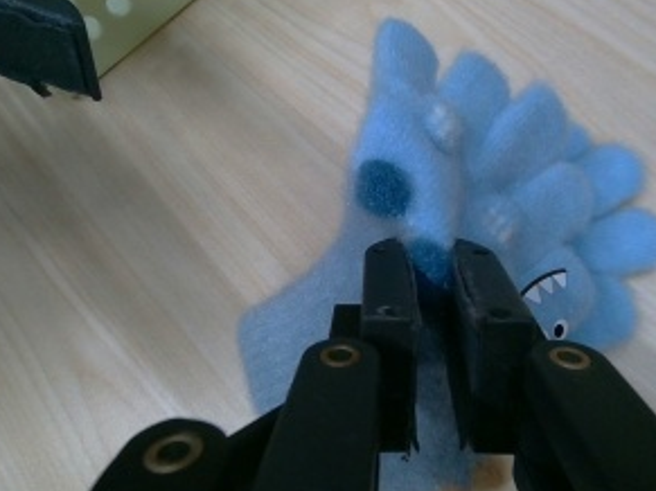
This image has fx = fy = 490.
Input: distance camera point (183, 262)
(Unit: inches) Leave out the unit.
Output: 7.5
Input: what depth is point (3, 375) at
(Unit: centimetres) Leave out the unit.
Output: 19.5
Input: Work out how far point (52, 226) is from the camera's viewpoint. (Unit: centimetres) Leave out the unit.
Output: 21.0
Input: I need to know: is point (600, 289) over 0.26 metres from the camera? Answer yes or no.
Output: No
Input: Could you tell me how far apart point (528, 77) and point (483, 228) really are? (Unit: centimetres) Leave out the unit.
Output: 9.3
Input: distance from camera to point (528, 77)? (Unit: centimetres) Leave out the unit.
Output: 17.6
